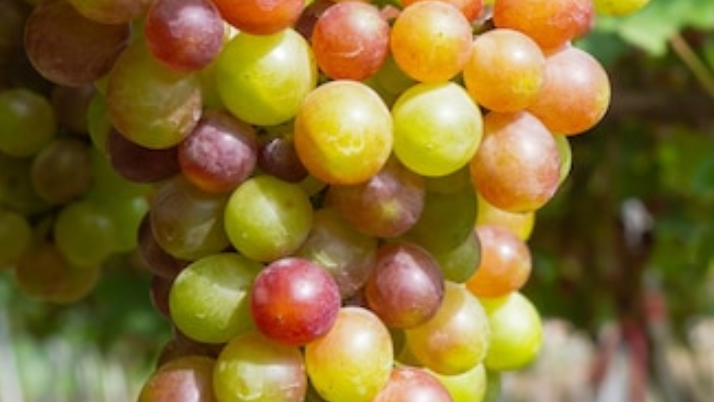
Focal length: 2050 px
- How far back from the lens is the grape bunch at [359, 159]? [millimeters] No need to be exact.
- About 403 millimetres.
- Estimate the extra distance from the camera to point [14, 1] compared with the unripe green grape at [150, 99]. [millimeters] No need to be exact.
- About 106 millimetres.
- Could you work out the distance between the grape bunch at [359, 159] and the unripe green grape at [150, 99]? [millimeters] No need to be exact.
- About 44 millimetres.
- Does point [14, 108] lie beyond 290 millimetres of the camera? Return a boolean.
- True
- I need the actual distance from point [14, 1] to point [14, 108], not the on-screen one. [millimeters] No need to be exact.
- About 30 millimetres.
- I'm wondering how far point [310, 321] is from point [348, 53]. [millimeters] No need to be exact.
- About 55 millimetres.
